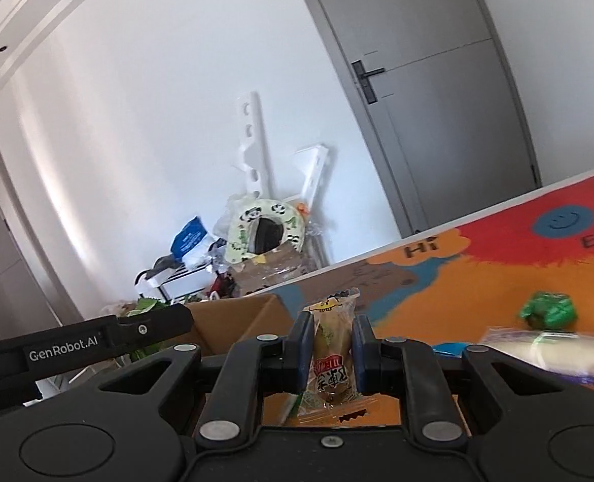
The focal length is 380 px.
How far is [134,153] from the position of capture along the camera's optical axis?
214.2 centimetres

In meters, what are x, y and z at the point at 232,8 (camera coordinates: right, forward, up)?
(-0.373, 1.734, 1.233)

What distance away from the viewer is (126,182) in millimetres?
2228

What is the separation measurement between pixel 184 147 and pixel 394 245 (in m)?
1.761

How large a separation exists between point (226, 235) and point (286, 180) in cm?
45.2

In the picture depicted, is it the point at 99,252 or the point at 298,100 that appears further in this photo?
the point at 99,252

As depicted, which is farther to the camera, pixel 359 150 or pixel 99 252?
pixel 99 252

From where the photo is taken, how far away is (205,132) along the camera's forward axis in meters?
2.019

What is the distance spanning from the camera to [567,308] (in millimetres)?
267

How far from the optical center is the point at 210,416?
6.2 centimetres

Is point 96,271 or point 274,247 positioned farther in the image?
point 96,271

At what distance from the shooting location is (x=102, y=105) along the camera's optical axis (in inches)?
80.95

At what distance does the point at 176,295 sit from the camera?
7.624 feet

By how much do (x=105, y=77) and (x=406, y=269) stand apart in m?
2.253

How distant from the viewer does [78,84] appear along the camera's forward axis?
79.82 inches

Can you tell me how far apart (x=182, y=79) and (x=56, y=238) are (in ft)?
5.147

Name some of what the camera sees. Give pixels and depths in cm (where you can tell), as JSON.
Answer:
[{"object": "small clear-wrapped snack", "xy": [330, 356]}, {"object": "green sweet", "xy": [548, 310], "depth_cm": 26.9}, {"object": "bench", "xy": [498, 283], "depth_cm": 38.7}, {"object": "box", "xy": [240, 318]}, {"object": "long white roll", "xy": [549, 351], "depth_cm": 22.8}]

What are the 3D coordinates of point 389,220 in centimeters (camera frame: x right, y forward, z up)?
(50.7, 203.7, 11.1)
